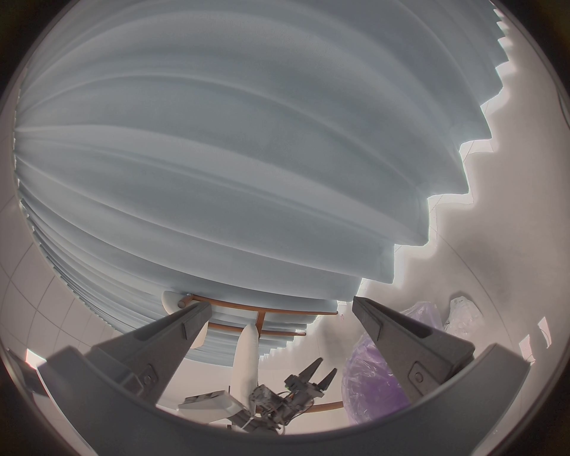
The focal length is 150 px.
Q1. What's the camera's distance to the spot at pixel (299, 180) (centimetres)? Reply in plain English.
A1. About 25.1 cm.

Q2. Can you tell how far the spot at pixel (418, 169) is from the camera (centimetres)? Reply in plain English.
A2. That's 29.5 cm.

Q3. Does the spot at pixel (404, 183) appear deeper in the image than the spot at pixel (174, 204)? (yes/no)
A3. Yes

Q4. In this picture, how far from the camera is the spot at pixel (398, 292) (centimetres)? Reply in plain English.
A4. The camera is 44.2 cm from the spot at pixel (398, 292).

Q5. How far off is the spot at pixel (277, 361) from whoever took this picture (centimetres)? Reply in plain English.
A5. Maybe 104.3 cm.

